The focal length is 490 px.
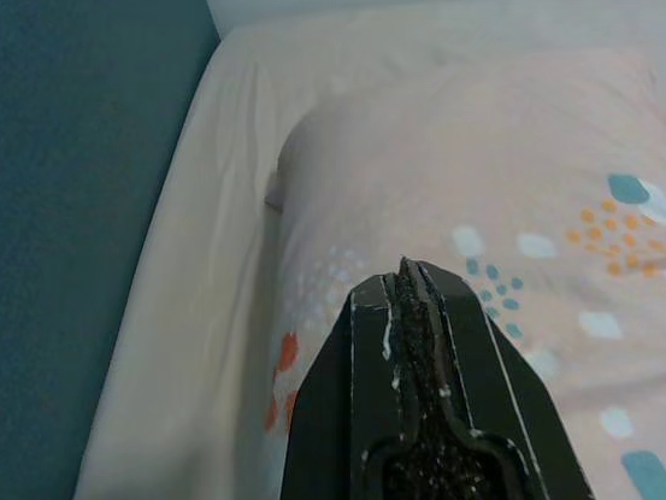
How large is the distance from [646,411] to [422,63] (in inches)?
23.96

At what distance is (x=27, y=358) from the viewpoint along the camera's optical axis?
0.370m

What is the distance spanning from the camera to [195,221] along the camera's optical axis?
1.831ft

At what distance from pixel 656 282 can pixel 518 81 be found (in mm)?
189

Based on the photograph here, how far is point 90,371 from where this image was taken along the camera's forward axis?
1.460ft

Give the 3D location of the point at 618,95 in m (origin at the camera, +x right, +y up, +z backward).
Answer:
(0.214, 0.116, -0.356)

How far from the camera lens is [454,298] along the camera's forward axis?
0.079m

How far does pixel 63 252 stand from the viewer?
16.33 inches

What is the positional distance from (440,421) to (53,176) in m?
0.425

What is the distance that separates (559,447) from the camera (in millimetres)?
59

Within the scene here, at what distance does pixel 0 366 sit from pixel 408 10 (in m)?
0.749

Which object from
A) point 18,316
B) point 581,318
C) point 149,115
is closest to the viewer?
point 581,318

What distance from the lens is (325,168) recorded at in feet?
1.202

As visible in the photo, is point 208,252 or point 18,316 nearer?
point 18,316

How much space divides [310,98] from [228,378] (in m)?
0.408

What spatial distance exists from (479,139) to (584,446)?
0.197m

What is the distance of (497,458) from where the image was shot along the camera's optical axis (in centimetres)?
5.8

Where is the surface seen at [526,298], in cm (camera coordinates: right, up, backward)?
(9.5, -2.4, -23.8)

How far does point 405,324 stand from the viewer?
0.077m

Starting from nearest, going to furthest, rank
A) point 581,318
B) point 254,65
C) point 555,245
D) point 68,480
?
point 581,318
point 555,245
point 68,480
point 254,65

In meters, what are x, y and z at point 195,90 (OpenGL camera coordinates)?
(-0.205, 0.238, -0.740)

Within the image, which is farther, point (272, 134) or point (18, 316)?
point (272, 134)

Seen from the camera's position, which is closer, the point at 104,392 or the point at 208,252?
the point at 104,392
